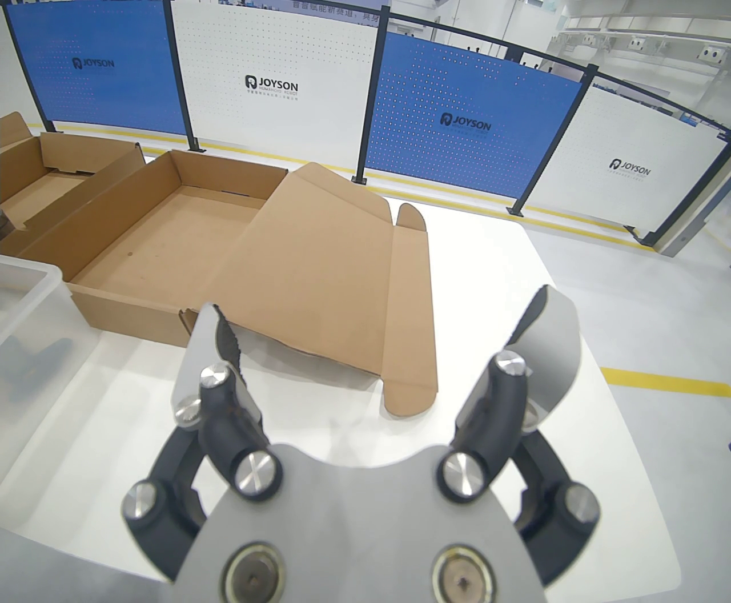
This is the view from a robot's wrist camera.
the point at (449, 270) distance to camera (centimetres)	45.3
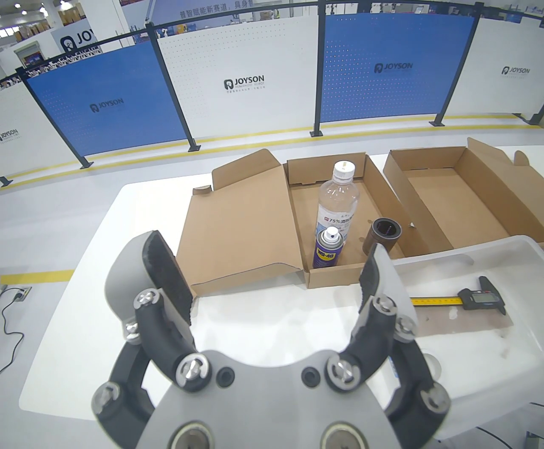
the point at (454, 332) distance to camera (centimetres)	30.5
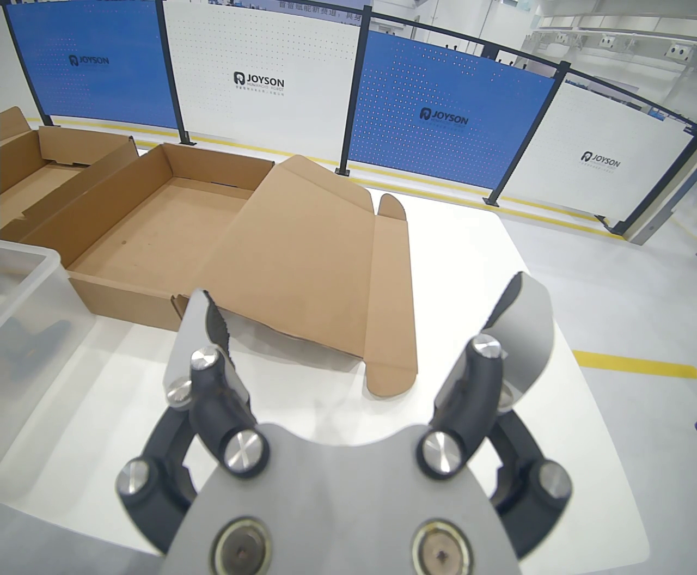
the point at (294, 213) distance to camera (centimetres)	39.6
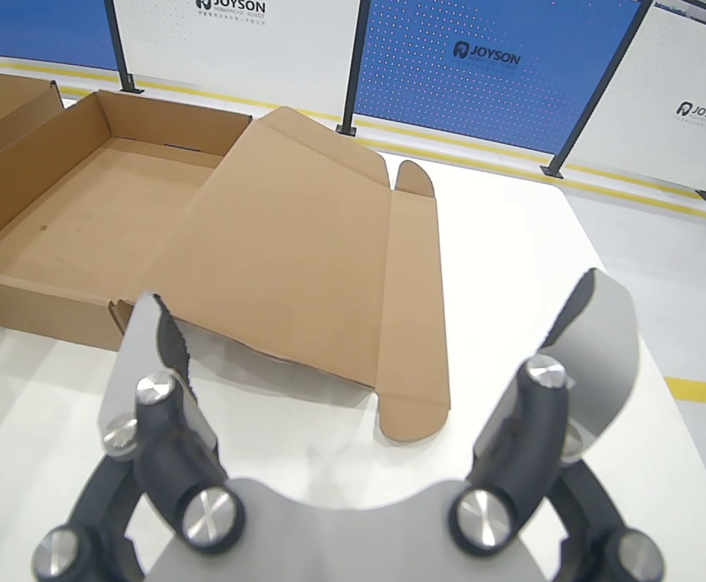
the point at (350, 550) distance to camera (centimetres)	5.7
